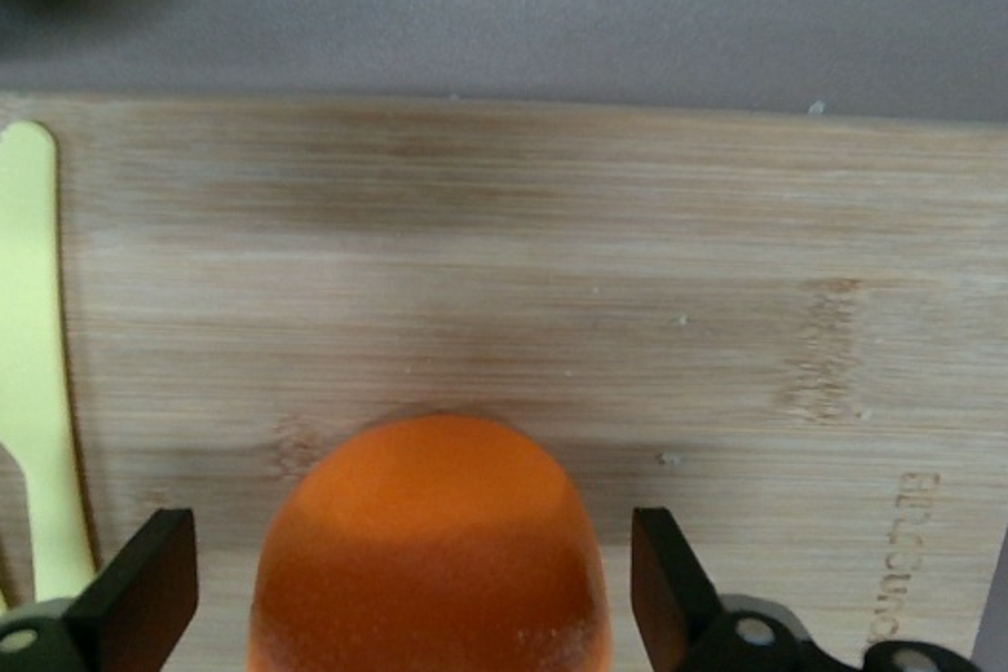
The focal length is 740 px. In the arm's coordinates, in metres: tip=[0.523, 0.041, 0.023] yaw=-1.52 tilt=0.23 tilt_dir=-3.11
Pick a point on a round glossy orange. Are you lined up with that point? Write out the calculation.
Round glossy orange: at (428, 562)
Going straight down, the gripper lands at: (419, 482)
Offset right in the image ≈ 0.005 m
Offset up in the image ≈ 0.017 m (measured in the arm's xy plane; from this camera angle, the point appears below the landing spot)
Image right, in the arm's axes = (cos(yaw), sin(yaw)) = (cos(-1.52), sin(-1.52)) = (0.051, -0.999)
Image up, in the arm's axes = (-sin(yaw), cos(yaw)) = (0.999, 0.051)
Move = offset right × image right + offset up × image up = 0.005 × (0.051, -0.999) + 0.017 × (0.999, 0.051) = (0.017, -0.004) m
Target = tip + move = (0.523, 0.041) + (0.017, -0.004) = (0.540, 0.037) m
Distance to move = √(0.017² + (-0.004)²) = 0.017 m
Lined up (within 0.02 m)? 0.017 < 0.02, so yes
